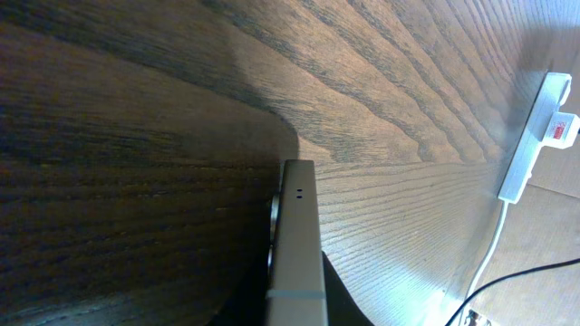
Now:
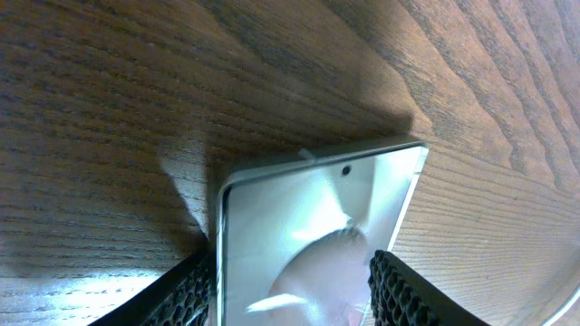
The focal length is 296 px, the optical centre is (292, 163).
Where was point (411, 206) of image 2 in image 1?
[333, 239]
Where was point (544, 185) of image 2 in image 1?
[452, 163]
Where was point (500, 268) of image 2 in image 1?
[434, 246]
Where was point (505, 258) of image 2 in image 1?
[436, 236]
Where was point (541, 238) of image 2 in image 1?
[461, 206]
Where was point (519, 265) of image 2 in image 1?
[449, 235]
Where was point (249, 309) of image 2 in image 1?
out of view
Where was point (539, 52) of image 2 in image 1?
[419, 49]
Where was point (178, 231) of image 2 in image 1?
moved
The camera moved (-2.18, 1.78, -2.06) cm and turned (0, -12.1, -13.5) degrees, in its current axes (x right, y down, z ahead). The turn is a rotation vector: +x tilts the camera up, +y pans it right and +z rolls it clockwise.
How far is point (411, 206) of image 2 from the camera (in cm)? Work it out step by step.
Same point in image 1: (333, 239)
Lens distortion: small
Without the rotation = (333, 239) rotated by (0, 12.1, 13.5) degrees = (379, 258)
Disparity in y = 258 - 206 = 52 px
Pixels from centre = 258 - 163 = 95 px
Depth = (focal length × move down - pixels from centre × move ahead) / disparity = (296 × 1.78 - 95 × (-2.06)) / 52 = (526.88 - (-195.7)) / 52 = 722.58 / 52 = 13.9 cm
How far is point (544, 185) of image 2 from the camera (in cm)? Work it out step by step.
Same point in image 1: (452, 163)
Lens distortion: small
Without the rotation = (452, 163) rotated by (0, 12.1, 13.5) degrees = (539, 214)
Disparity in y = 214 - 185 = 29 px
Pixels from centre = 214 - 163 = 51 px
Depth = (focal length × move down - pixels from centre × move ahead) / disparity = (296 × 1.78 - 51 × (-2.06)) / 29 = (526.88 - (-105.06)) / 29 = 631.94 / 29 = 21.8 cm
